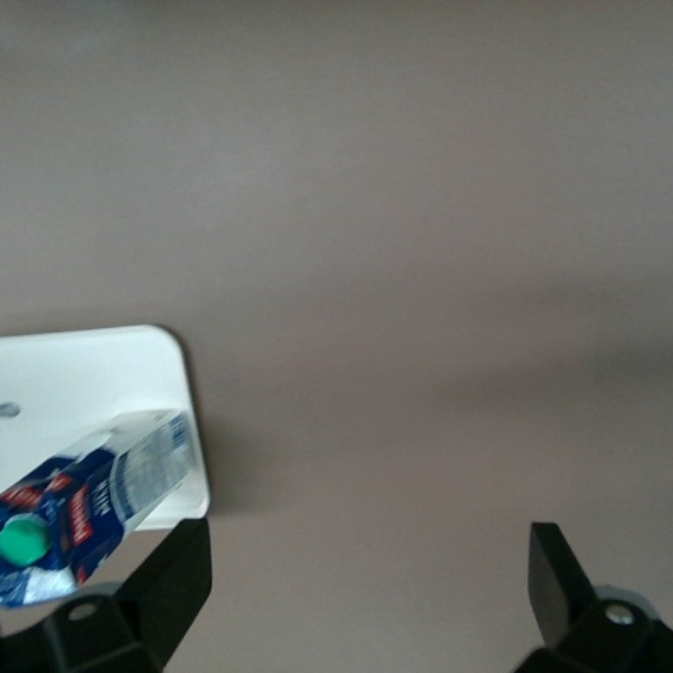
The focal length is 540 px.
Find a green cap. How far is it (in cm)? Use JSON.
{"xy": [23, 540], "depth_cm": 36.9}
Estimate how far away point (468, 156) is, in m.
0.49
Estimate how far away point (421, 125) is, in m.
0.49
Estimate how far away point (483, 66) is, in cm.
47.5
